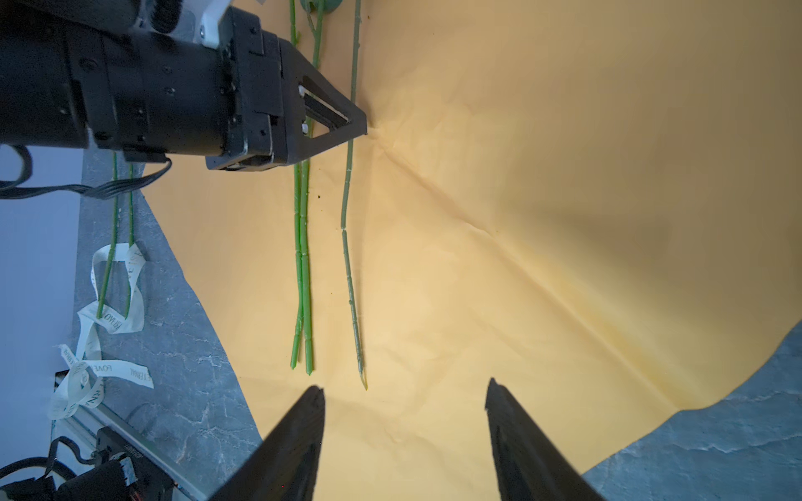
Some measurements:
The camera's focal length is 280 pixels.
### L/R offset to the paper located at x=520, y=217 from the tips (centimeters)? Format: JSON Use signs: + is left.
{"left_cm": -8}

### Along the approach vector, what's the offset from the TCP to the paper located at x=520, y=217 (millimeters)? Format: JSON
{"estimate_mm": 114}

